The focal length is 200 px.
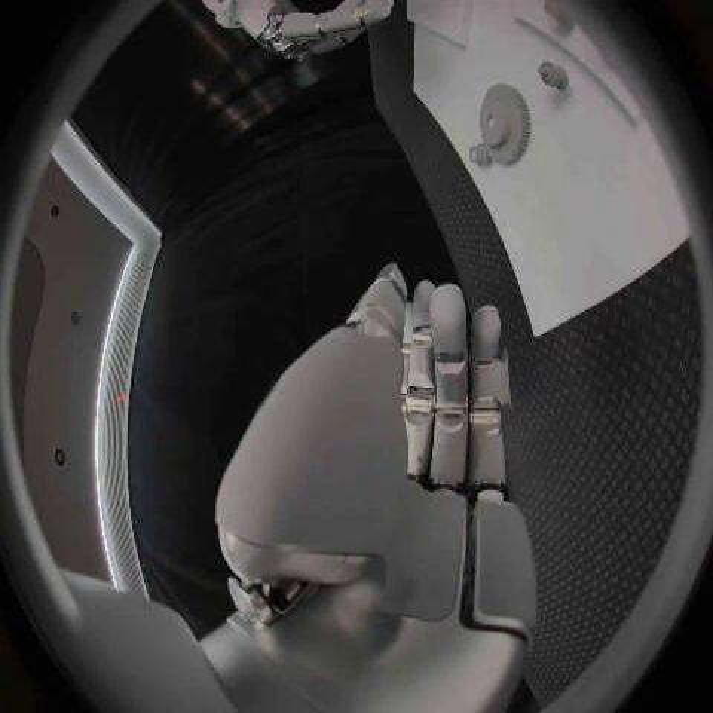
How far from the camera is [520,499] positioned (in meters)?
0.186

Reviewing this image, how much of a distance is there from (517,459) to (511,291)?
166 mm

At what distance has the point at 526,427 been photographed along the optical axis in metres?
0.178

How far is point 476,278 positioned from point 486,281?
2.5cm

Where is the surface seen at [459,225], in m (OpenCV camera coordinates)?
(0.149, -0.156, 0.251)

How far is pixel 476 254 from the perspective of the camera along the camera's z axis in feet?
0.759

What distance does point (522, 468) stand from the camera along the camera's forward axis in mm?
187

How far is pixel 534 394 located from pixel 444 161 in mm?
281

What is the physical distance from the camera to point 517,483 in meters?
0.195

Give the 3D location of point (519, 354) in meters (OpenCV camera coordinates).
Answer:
(0.178, -0.003, 0.181)

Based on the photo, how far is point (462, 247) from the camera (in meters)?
0.262

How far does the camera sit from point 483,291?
0.769 ft

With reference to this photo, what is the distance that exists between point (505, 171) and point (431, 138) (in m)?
0.186

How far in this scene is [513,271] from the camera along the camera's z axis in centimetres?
16.6

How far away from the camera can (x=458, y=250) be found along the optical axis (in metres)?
0.276

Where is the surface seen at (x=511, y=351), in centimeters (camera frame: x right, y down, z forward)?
(17.9, -0.5, 19.5)
